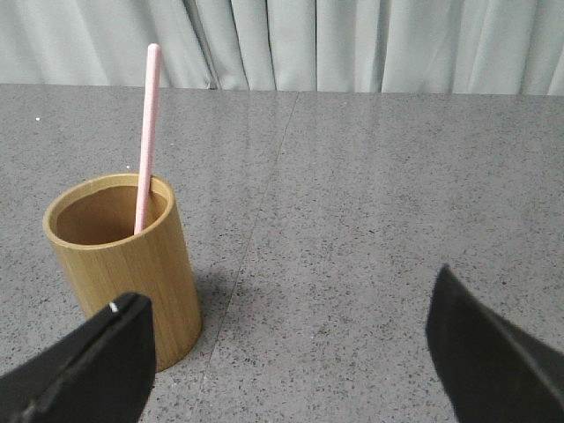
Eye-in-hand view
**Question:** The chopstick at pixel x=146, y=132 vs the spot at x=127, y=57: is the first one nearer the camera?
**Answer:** yes

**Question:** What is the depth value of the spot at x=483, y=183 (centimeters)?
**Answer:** 50.6 cm

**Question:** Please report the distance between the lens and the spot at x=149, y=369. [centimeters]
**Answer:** 11.4 cm

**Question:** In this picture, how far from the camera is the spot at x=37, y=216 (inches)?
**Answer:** 19.5 in

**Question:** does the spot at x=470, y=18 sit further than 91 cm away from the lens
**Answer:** no

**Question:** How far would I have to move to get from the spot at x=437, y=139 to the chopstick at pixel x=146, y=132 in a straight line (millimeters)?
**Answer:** 422 mm

